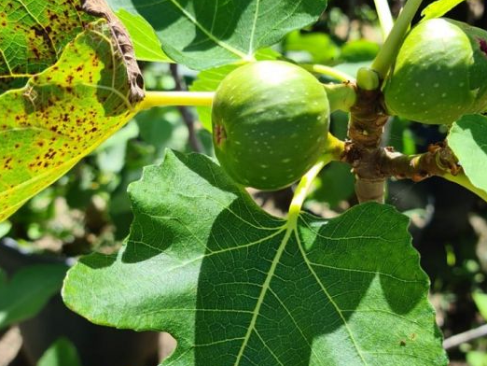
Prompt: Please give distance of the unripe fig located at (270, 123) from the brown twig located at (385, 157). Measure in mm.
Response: 63 mm

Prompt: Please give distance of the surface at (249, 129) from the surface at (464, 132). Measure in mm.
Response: 68 mm

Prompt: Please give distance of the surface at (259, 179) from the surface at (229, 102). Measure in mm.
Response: 27 mm

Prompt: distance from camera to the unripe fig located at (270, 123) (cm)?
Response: 31.2 cm

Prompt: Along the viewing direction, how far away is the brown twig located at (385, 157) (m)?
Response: 0.358 m

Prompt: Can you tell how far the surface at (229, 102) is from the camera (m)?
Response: 0.319 m

